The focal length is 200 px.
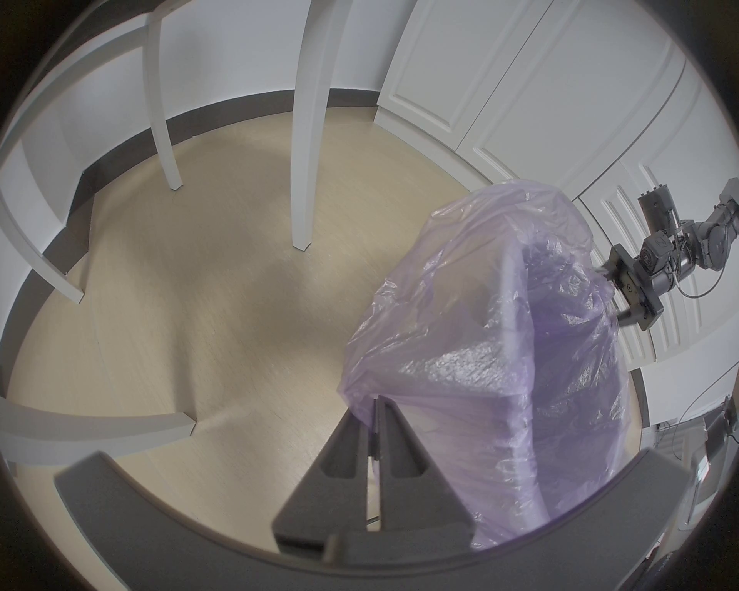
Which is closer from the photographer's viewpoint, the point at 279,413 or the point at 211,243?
the point at 279,413

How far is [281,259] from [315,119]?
21.9cm

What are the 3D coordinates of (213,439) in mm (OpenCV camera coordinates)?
(-203, 185, 183)

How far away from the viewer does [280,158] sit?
1.415 feet

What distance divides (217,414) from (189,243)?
0.289m

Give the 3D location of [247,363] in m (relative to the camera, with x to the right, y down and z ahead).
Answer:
(-0.165, 0.089, 0.238)

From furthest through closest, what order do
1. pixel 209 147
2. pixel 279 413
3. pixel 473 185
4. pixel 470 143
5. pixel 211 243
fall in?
pixel 473 185 → pixel 470 143 → pixel 209 147 → pixel 211 243 → pixel 279 413

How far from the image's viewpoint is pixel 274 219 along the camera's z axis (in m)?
0.346

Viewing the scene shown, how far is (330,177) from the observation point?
445mm

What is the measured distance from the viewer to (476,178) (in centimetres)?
59.4

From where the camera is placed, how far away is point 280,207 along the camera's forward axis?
0.362m

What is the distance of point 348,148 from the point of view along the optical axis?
21.18 inches

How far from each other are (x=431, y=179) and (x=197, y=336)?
73.7 cm

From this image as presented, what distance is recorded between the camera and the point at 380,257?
1.241 feet

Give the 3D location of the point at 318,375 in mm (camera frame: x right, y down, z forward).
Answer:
(-70, 107, 261)

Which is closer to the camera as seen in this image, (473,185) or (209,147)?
(209,147)

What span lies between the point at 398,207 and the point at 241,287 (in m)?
0.388

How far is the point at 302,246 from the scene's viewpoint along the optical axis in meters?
0.323

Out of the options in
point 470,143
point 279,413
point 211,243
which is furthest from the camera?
point 470,143

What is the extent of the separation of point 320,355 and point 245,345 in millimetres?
108

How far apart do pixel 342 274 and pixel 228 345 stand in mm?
209

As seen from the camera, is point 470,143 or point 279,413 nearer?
point 279,413

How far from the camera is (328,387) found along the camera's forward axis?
0.848 ft
